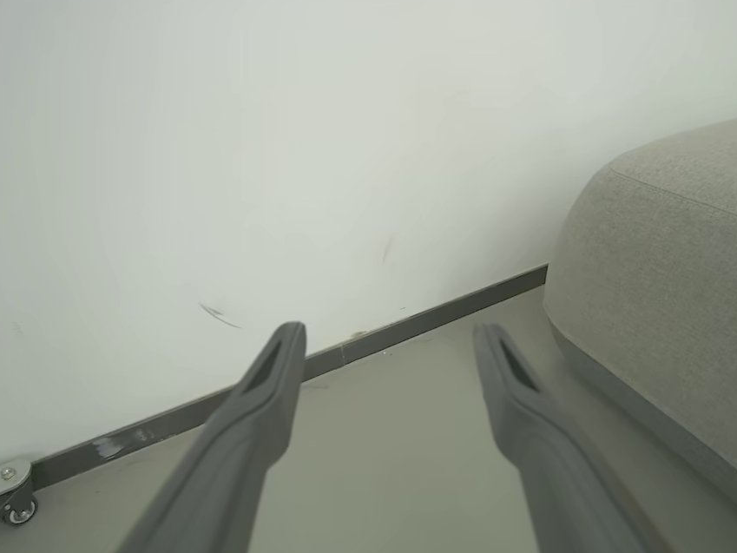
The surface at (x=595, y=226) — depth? 19.0 inches
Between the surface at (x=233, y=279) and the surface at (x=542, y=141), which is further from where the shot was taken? the surface at (x=542, y=141)
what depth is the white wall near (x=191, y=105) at 18.5 inches
